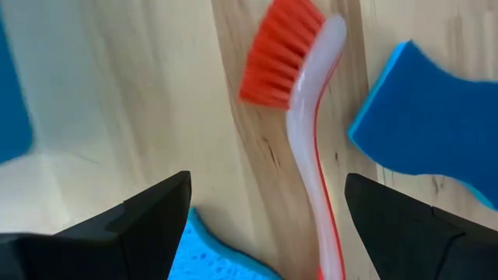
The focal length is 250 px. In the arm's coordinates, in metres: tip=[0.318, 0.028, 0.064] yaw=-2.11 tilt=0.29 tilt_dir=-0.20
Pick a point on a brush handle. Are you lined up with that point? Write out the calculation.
Brush handle: at (312, 179)
Going straight down, the gripper lands at: (275, 163)
Offset right in the image ≈ 0.023 m
Offset up in the image ≈ -0.007 m
Image right, in the arm's axes = (cos(yaw), sin(yaw)) = (cos(-2.11), sin(-2.11)) = (-0.513, -0.858)
Image up, in the arm's axes = (-sin(yaw), cos(yaw)) = (0.858, -0.513)
Move = offset right × image right + offset up × image up = 0.023 × (-0.513, -0.858) + (-0.007) × (0.858, -0.513) = (-0.018, -0.016) m
Target = tip + move = (0.318, 0.028) + (-0.018, -0.016) = (0.300, 0.012) m
Distance to move = √((-0.018)² + (-0.016)²) = 0.024 m
Lined up (within 0.02 m)? 0.024 ≥ 0.02, so no
